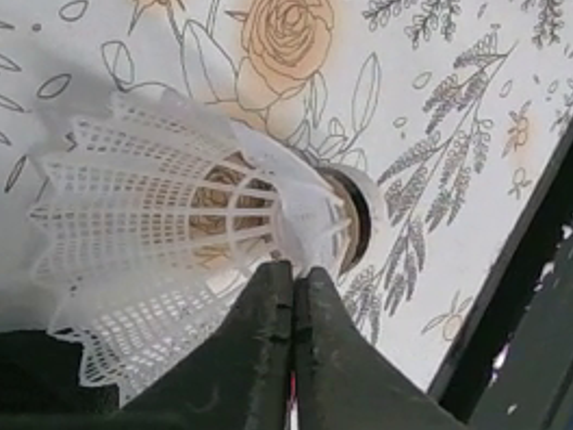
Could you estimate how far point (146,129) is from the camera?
7.1 in
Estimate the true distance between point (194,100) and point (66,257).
1.7 in
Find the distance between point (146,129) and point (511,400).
6.9 in
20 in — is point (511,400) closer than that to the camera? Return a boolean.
true
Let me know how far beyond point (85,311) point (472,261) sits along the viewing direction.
3.1 in
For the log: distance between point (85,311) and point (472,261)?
5.0 in
